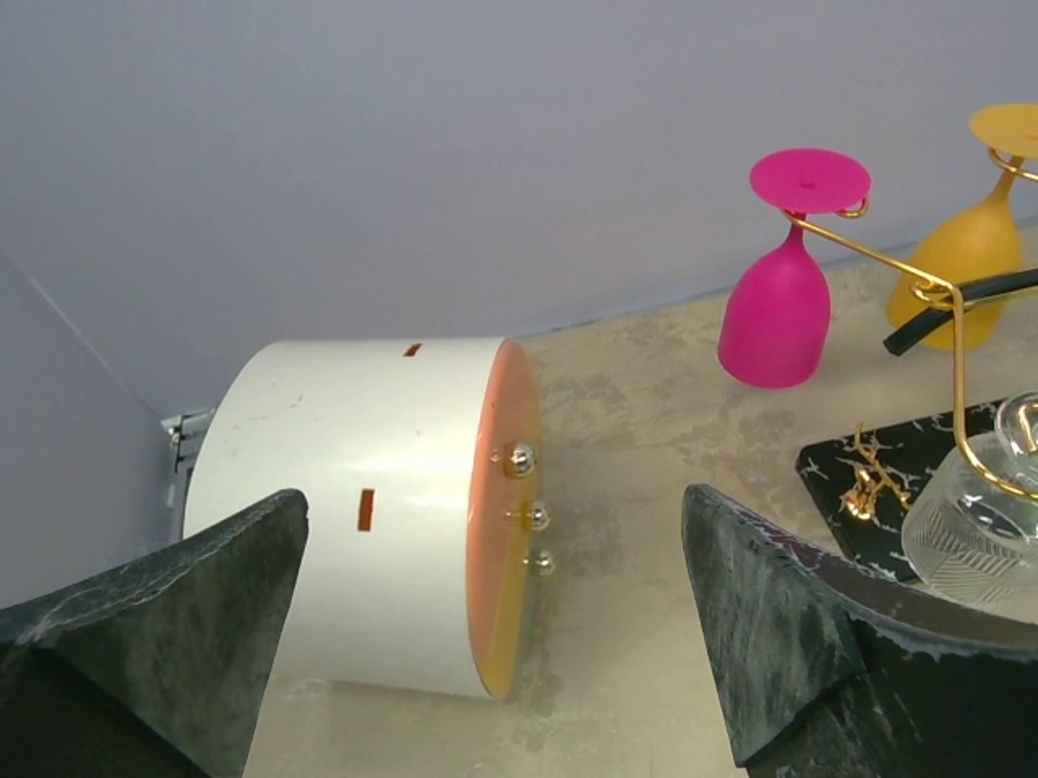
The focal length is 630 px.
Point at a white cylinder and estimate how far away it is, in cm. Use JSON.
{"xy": [398, 436], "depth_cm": 34.6}
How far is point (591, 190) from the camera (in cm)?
63.4
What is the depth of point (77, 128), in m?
0.48
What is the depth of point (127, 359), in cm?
64.5
